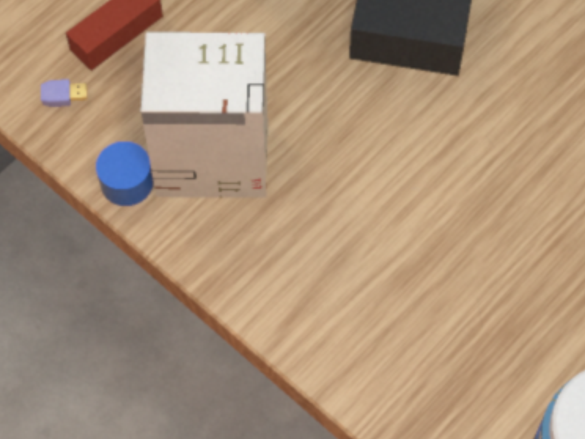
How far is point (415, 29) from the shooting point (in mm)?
1060

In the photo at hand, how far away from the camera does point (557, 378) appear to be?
986 millimetres

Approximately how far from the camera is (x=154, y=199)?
41.20 inches

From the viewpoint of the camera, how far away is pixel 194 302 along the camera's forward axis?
3.340 feet

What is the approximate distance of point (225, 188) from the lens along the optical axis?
3.389 feet

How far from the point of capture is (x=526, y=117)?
1075 mm

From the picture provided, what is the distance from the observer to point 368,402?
0.980 metres

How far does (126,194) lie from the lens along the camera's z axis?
1028mm

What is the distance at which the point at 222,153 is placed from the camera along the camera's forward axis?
989mm

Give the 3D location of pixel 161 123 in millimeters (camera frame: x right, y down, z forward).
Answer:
(-83, -61, 955)
